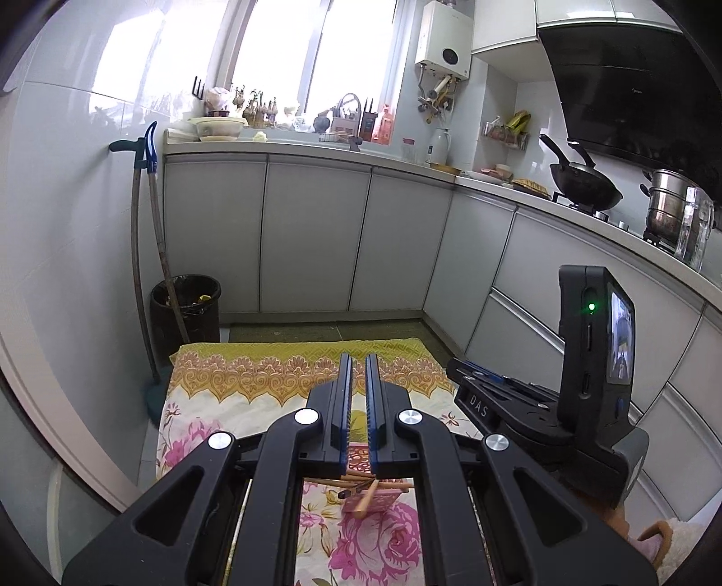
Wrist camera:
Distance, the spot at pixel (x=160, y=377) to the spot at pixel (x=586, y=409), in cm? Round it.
96 cm
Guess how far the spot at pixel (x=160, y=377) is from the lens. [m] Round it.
0.67 m
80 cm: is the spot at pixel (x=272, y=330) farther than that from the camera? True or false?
true
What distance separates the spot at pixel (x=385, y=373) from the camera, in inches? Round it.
24 in
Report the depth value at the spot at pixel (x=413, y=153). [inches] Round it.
60 in
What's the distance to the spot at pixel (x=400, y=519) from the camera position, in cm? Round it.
31 cm
